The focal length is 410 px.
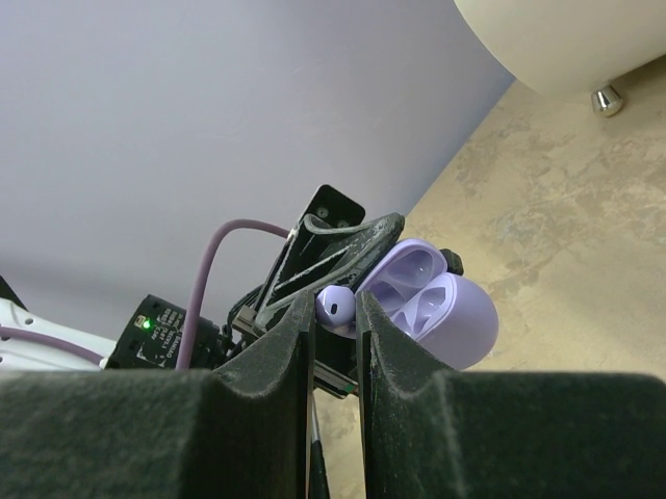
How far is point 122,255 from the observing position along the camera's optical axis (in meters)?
0.67

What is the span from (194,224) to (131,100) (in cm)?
20.3

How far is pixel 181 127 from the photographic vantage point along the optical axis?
2.001 feet

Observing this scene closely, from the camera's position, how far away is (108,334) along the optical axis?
72.8cm

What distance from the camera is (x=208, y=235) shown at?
2.238ft

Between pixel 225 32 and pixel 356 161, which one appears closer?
pixel 225 32

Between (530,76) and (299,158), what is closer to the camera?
(530,76)

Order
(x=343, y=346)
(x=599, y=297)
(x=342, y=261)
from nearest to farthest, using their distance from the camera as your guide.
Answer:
(x=342, y=261), (x=343, y=346), (x=599, y=297)

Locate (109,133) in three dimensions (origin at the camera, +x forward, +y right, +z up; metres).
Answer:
(0.598, -0.340, 0.180)

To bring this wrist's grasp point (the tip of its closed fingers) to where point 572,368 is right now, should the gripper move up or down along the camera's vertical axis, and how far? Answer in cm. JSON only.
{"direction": "down", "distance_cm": 7.1}

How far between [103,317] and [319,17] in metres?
0.61

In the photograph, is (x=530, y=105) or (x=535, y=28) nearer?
(x=535, y=28)

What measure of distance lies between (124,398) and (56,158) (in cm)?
71.3

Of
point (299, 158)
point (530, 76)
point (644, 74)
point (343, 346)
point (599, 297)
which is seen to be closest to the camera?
point (343, 346)

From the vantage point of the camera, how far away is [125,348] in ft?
0.77

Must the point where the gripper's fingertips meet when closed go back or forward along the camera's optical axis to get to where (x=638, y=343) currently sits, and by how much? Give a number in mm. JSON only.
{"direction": "forward", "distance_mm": 131}

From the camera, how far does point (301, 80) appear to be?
1.996ft

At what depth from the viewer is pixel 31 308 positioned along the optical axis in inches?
27.08

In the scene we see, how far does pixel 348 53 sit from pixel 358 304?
57.0 centimetres

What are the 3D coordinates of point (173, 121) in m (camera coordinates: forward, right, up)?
(0.605, -0.248, 0.200)

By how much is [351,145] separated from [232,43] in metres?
0.23

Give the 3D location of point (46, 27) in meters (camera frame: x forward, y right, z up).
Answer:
(0.535, -0.389, 0.301)

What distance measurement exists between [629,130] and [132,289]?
73.0 centimetres

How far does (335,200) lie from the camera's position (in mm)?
303

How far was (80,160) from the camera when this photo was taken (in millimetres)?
606

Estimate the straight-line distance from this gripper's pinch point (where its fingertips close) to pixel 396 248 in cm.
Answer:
2.8

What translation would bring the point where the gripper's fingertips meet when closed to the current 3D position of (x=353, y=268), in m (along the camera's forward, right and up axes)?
(0.012, 0.006, 0.010)
